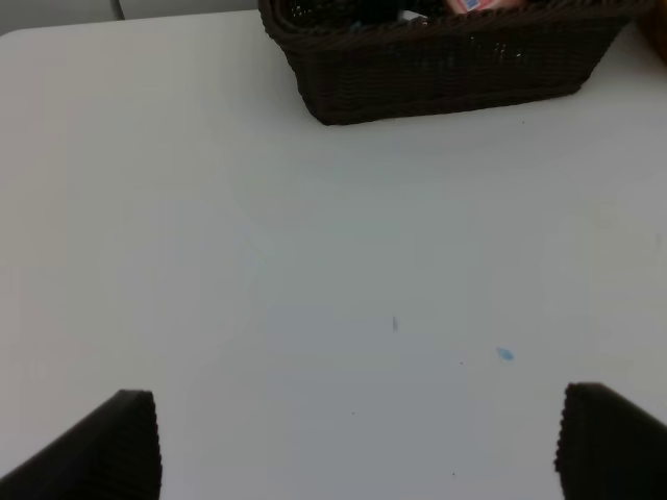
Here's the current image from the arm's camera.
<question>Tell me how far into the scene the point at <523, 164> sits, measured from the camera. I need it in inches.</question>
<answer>20.2 inches, roughly.</answer>
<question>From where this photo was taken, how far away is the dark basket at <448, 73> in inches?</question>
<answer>That's 19.9 inches.</answer>
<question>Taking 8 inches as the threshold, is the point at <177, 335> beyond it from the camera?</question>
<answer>yes</answer>
